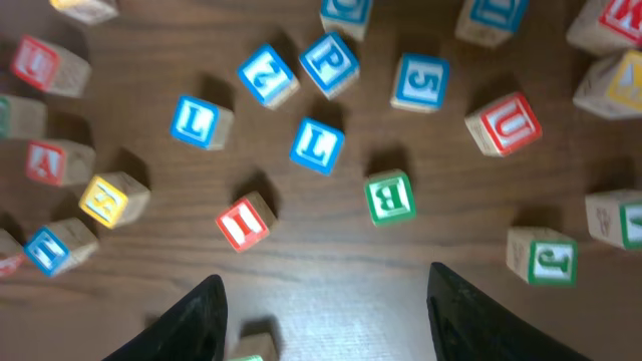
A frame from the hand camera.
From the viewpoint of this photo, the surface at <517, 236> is 23 cm away.
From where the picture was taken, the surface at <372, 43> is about 24 cm away.
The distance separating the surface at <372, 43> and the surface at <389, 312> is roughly 21 cm.
